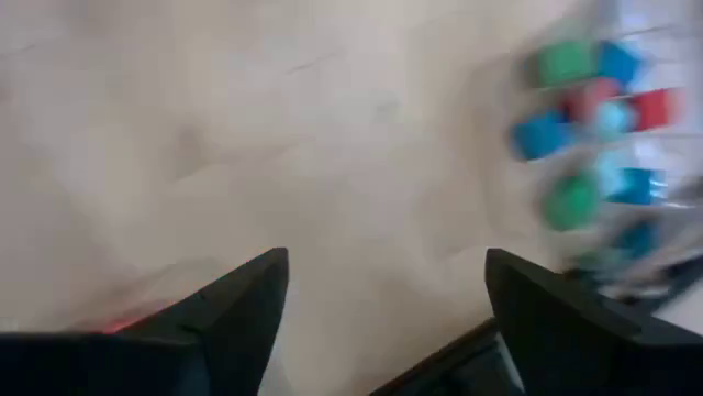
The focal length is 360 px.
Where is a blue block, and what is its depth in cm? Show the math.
Pixel: (543, 136)
Endpoints: (534, 117), (549, 153)
Size in pixels = sqrt((549 - 534)**2 + (153 - 117)**2) = 39 px
Physical size ~ 3.1 cm
Depth = focal length * physical size / size in pixels = 360 * 3.1 / 39 = 28.6 cm
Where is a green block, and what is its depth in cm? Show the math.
Pixel: (567, 66)
Endpoints: (560, 42), (570, 81)
Size in pixels = sqrt((570 - 560)**2 + (81 - 42)**2) = 40 px
Physical size ~ 2.9 cm
Depth = focal length * physical size / size in pixels = 360 * 2.9 / 40 = 26.1 cm
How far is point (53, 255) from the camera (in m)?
0.212
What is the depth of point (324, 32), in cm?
23.8
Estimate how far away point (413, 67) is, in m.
0.257
